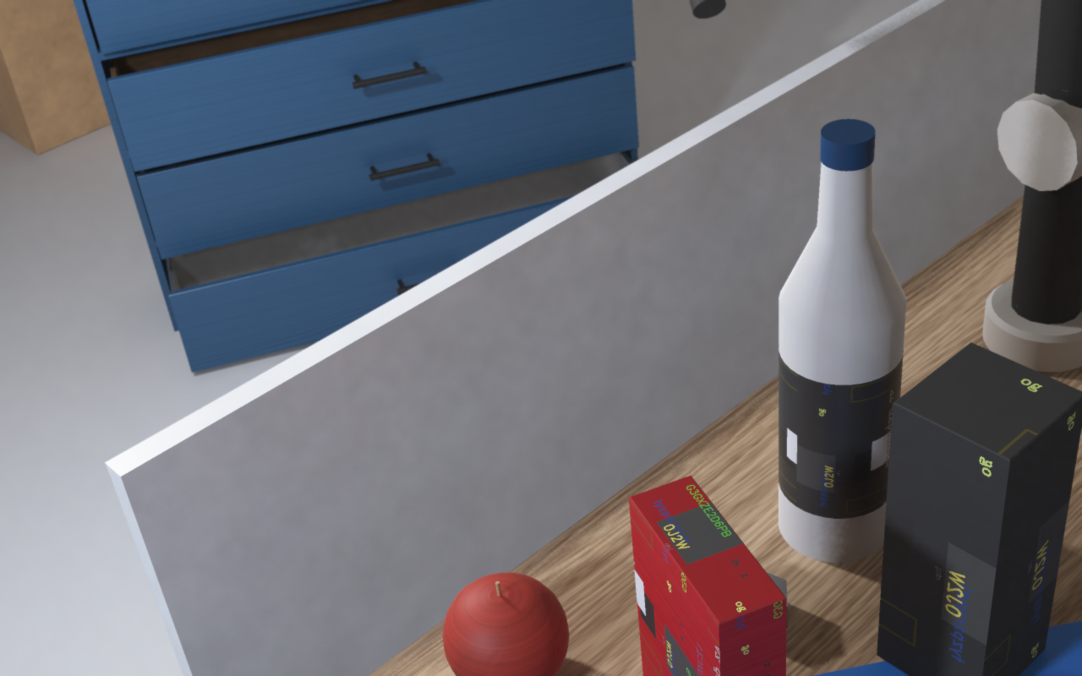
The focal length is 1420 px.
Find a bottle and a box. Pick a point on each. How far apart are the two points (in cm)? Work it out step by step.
Bottle: at (838, 364), depth ≈ 84.5 cm
Box: at (975, 516), depth ≈ 74.9 cm
Difference across the image ≈ 9.4 cm
Depth difference = 84.5 - 74.9 = 9.6 cm
Distance = √(difference across the image² + depth difference²) = √(9.4² + 9.6²) = 13.4 cm
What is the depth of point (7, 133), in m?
3.145
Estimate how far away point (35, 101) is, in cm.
300.7
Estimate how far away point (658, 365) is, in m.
1.269
